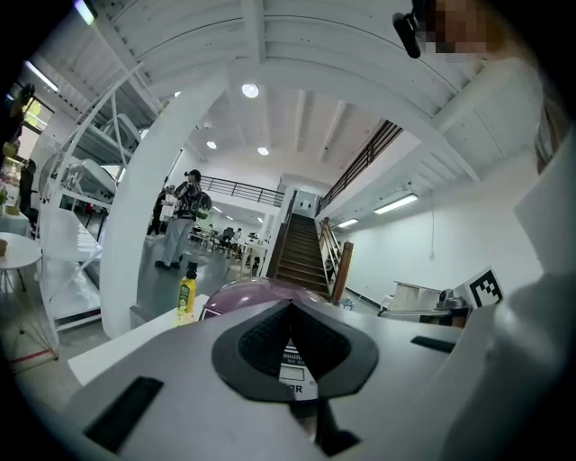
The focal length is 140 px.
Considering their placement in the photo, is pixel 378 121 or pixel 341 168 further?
pixel 341 168

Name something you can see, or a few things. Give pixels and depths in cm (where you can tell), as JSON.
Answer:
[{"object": "white table", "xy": [118, 340]}, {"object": "yellow bottle", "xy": [186, 294], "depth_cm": 38.4}, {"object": "staircase", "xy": [301, 256], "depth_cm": 377.4}, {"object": "purple rice cooker", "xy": [237, 293]}]

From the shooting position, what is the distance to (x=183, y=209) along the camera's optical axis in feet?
5.813

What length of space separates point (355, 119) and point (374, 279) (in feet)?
19.142

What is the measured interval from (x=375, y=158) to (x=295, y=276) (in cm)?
295.6

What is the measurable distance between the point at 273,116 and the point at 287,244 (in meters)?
5.483

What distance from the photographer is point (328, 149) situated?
20.120 ft

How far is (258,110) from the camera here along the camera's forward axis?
14.695 feet

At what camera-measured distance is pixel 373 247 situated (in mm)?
3610

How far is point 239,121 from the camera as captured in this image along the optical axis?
499.3cm

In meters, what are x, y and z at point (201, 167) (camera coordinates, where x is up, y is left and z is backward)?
(3.800, 5.115, -6.814)

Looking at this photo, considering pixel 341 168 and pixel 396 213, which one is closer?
pixel 396 213

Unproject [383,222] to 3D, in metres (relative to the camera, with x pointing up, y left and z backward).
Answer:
(0.262, -2.713, -3.379)

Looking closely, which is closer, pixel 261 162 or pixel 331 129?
pixel 331 129

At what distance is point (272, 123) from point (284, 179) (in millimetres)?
3052

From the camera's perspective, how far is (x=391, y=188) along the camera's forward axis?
2.383 meters

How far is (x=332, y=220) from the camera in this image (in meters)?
5.294

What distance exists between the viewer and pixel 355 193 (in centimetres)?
280.8
